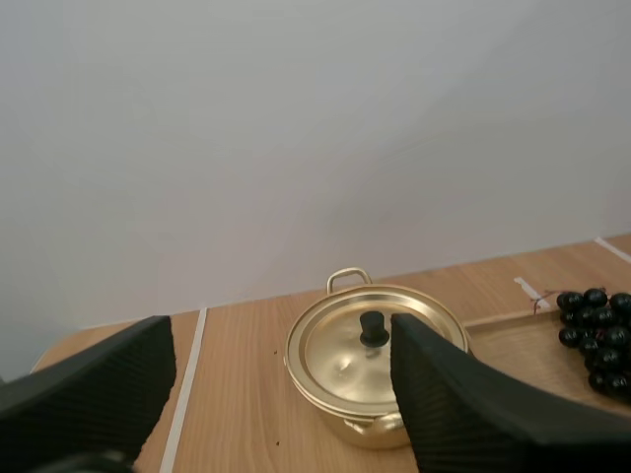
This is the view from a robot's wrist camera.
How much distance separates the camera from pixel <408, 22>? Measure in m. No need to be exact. Approx. 0.42 m
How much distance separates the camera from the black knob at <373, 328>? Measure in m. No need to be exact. Approx. 0.34 m
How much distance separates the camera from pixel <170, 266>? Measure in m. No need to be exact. Approx. 0.53 m
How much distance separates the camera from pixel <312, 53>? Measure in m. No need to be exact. Approx. 0.43 m
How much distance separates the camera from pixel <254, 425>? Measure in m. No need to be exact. Approx. 0.38 m
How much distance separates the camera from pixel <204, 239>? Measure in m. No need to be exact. Approx. 0.52 m
